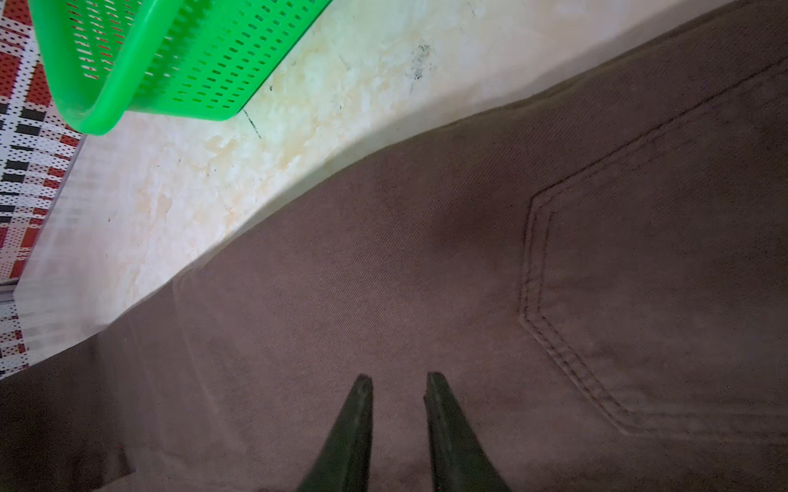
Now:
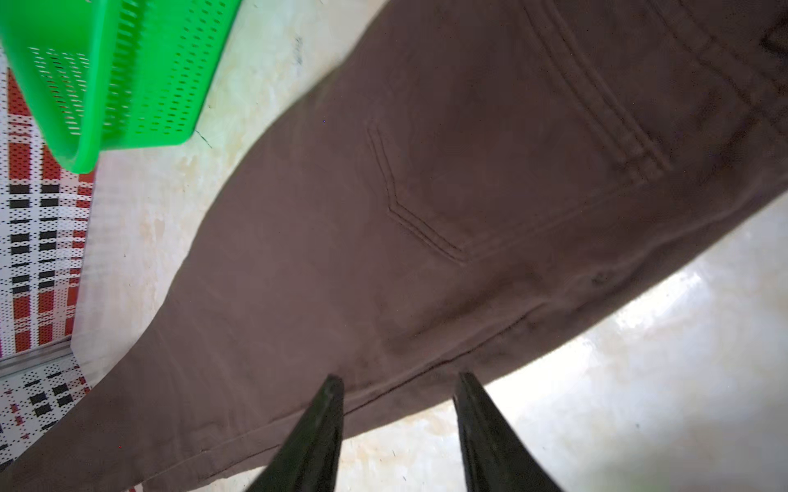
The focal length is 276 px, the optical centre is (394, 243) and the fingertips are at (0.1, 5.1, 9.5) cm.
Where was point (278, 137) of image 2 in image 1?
[385, 174]
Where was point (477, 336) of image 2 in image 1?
out of view
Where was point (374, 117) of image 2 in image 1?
[556, 200]
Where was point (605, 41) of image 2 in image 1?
out of view
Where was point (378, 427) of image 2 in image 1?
out of view
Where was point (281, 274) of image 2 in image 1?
[322, 328]
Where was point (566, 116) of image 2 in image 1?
out of view
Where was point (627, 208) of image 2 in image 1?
out of view
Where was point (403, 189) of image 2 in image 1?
[554, 298]
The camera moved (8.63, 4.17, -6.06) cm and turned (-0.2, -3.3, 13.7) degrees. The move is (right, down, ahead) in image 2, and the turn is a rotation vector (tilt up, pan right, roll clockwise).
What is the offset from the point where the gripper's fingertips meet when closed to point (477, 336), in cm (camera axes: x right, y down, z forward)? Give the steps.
In image 1: out of view, so can't triangulate
Depth ≈ 19.2 cm
Right of the camera ≈ 5.8 cm
Down from the camera ≈ 6.1 cm
From the fingertips = (right, down, depth) - fingertips = (5.8, 6.1, 19.2) - (0.1, 5.1, 9.5) = (5.7, 1.0, 9.7) cm
Between the fingers? no
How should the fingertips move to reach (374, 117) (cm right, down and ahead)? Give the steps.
In image 1: (556, 200)
Lens distortion: small
Without the rotation = (556, 200) rotated by (0.2, 3.3, -13.7) degrees = (562, 157)
Shift in x = 562 - 374 = 188 px
Pixels from centre = 562 - 394 = 168 px
Depth = (focal length * move right - pixels from centre * move ahead) / shift = (276 * 8.63 - 168 * (-6.06)) / 188 = (2381.88 - (-1018.08)) / 188 = 3399.96 / 188 = 18.1 cm
Right of the camera ≈ -1.3 cm
Down from the camera ≈ -7.7 cm
From the fingertips = (right, down, depth) - fingertips = (-1.3, -7.7, 18.1) - (0.1, 5.1, 9.5) = (-1.4, -12.8, 8.6) cm
Between the fingers? no
